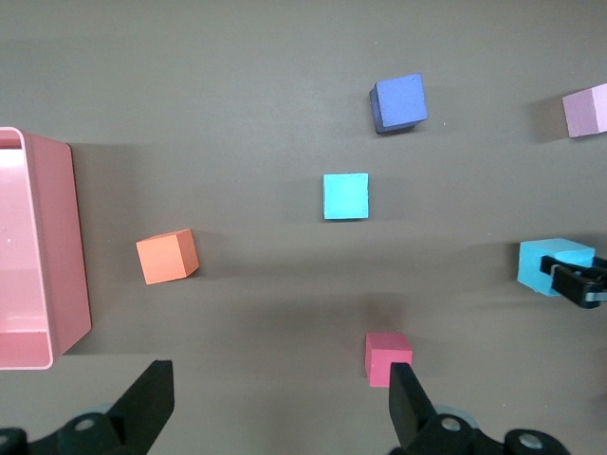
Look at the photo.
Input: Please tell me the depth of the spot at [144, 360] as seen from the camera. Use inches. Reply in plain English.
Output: The distance from the camera to the spot at [144, 360] is 23.7 inches.
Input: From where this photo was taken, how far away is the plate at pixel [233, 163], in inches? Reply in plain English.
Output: I can't spot any plate.
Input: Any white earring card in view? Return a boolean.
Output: False
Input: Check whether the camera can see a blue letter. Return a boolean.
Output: False
